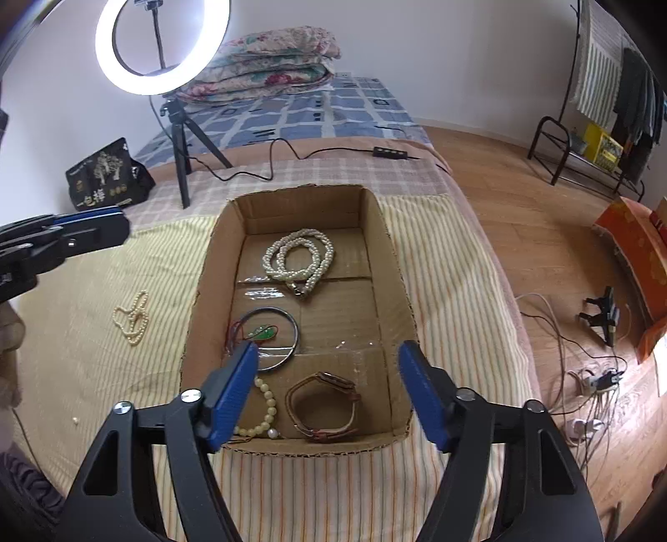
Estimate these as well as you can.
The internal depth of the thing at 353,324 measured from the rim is 55 millimetres.
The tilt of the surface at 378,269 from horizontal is 77 degrees.
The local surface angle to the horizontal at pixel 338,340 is 2 degrees.
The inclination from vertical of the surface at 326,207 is 12 degrees.
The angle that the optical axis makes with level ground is 53 degrees.
